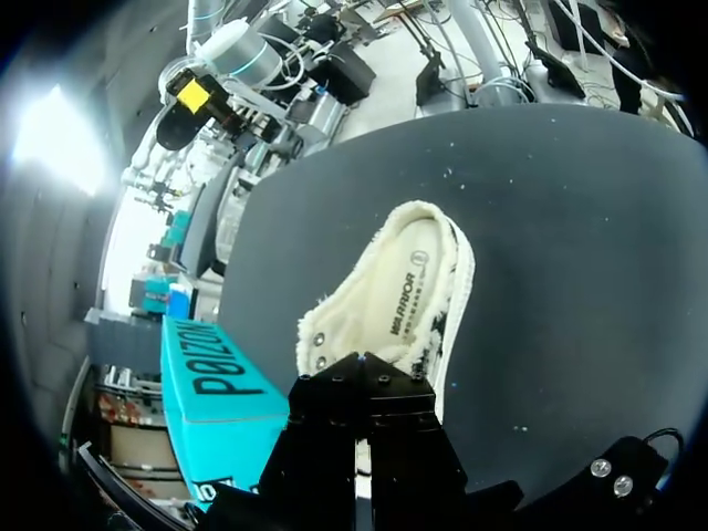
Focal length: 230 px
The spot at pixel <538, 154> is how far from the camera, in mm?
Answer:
151 mm
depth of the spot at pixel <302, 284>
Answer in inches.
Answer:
12.3 in
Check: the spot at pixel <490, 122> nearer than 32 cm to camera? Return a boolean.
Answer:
True
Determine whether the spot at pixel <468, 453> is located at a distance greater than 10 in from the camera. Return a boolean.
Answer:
False
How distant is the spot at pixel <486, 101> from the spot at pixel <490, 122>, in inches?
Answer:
32.5 in
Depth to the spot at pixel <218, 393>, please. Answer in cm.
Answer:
22.7 cm
